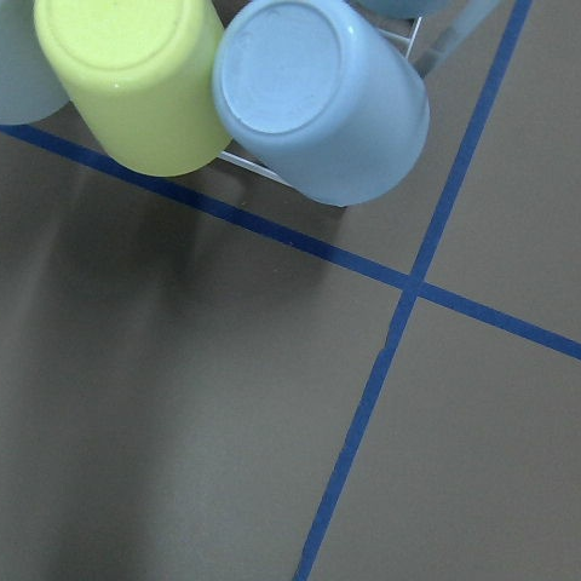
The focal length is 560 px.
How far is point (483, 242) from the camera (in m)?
0.35
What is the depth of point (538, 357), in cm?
35.8
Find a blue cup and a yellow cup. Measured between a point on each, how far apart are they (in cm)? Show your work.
Blue cup: pixel (316, 93), depth ≈ 18.1 cm
Yellow cup: pixel (130, 61), depth ≈ 17.9 cm
Offset across the image ≈ 6.1 cm
Depth offset = 18.1 - 17.9 = 0.2 cm
Straight-line distance = √(offset across the image² + depth offset²) = √(6.1² + 0.2²) = 6.1 cm
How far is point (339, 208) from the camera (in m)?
0.35
